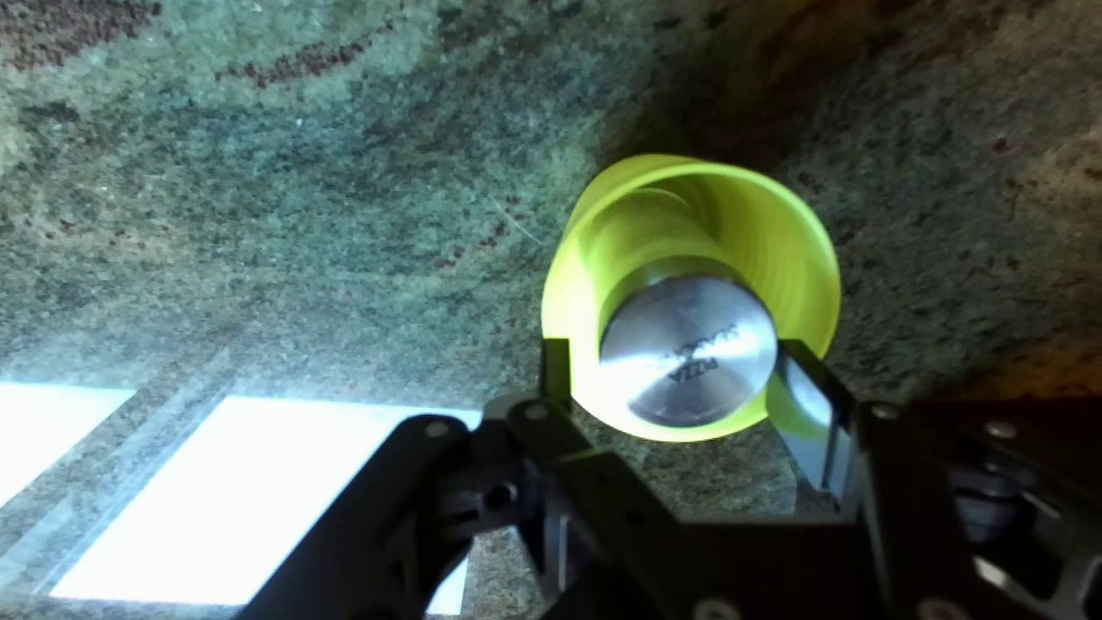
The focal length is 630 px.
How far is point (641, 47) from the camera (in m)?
0.214
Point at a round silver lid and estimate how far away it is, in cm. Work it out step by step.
Location: (690, 332)
Endpoints: (600, 351), (776, 351)
Apparent size = 776 - 600 = 176 px
True size ≈ 4.3 cm
Distance from the camera = focal length × true size / apparent size = 630 × 4.3 / 176 = 15.4 cm
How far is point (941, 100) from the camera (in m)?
0.222
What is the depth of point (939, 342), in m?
0.260
